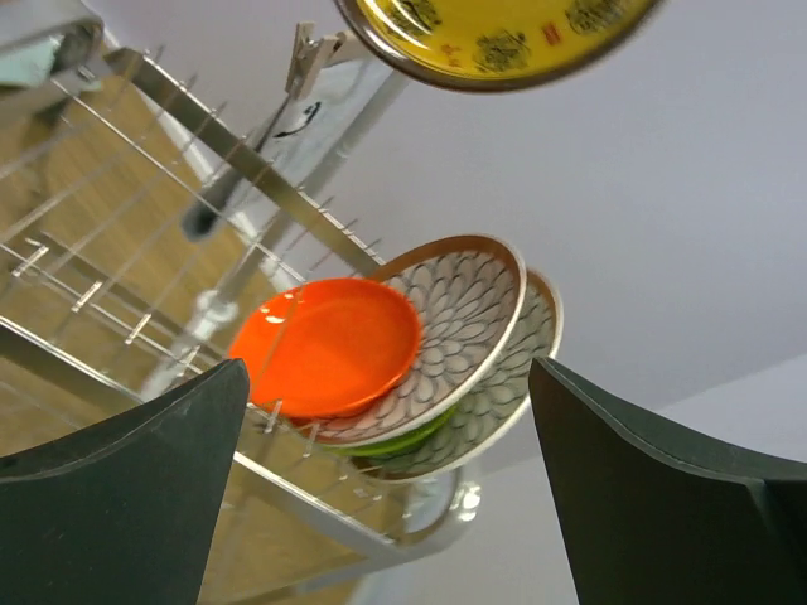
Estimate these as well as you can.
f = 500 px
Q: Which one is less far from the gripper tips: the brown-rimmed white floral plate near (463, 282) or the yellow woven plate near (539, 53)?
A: the yellow woven plate
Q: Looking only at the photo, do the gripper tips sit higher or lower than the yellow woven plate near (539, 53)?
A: lower
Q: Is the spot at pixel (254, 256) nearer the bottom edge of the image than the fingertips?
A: no
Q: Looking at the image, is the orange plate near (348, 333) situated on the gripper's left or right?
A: left
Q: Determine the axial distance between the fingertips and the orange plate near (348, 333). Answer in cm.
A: roughly 16.3 cm
